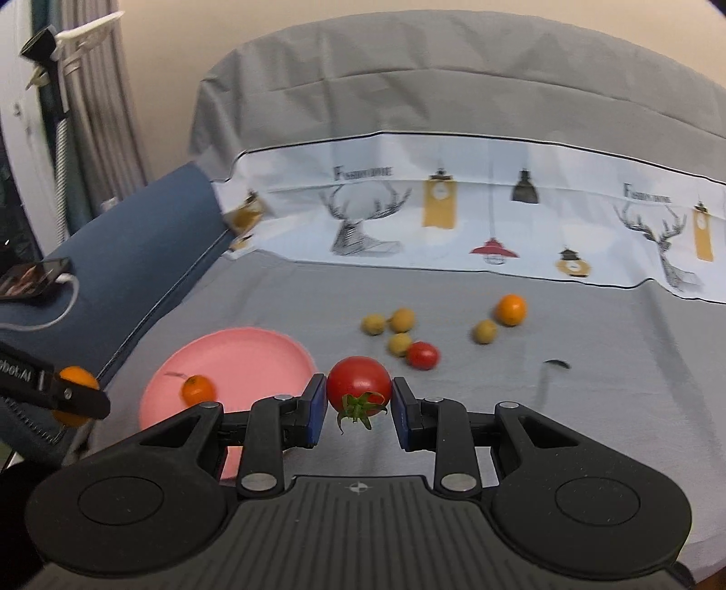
Estimate depth: the grey cloth at column 589, row 386. I need it in mm. Digits only.
302
The plate at column 235, row 349 is how far from the camera (mm)? Digits only.
387
Estimate depth: the mandarin at column 511, row 310. I need it in mm. Digits only.
384
